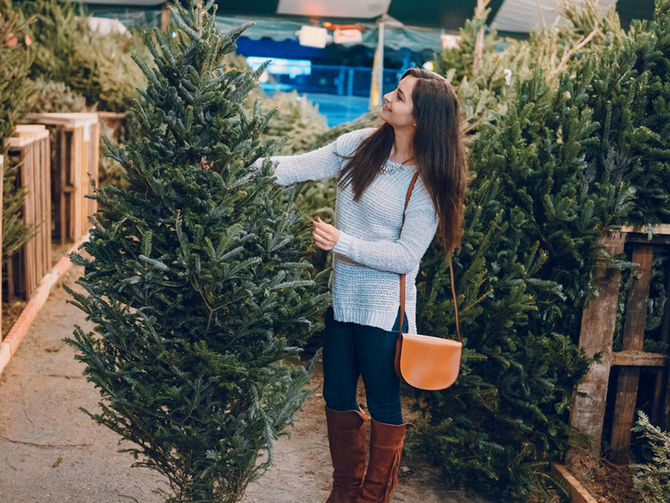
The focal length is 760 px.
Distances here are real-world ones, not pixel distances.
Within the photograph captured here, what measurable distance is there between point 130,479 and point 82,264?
1.44 meters

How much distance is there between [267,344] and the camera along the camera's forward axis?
2799 millimetres

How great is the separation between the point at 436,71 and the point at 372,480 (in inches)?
185

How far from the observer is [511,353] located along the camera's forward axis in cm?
372

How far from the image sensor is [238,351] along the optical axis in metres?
2.80

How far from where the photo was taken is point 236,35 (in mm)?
2723

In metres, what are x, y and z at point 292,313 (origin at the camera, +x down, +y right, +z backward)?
(0.23, -0.16, -2.82)

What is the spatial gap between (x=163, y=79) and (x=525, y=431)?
8.00 feet

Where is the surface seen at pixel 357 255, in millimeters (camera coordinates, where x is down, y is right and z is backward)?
(16, 85, -2919)

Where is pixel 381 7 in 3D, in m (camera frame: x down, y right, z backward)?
(-3.29, 0.63, -10.30)

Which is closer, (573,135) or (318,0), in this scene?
(573,135)

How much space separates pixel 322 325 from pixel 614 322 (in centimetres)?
171

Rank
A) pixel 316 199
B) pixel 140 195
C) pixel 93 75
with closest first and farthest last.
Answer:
pixel 140 195
pixel 316 199
pixel 93 75

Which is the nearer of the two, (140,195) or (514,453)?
(140,195)

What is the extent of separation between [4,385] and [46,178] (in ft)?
7.20

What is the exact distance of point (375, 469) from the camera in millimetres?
3113

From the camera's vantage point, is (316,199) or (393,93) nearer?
(393,93)

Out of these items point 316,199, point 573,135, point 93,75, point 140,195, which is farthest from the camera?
point 93,75

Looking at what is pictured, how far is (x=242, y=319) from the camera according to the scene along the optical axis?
2.74m

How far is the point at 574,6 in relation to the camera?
6.15 metres

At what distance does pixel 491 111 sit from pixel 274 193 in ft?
6.44

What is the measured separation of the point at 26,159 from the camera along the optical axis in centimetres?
571

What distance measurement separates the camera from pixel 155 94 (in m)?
2.71
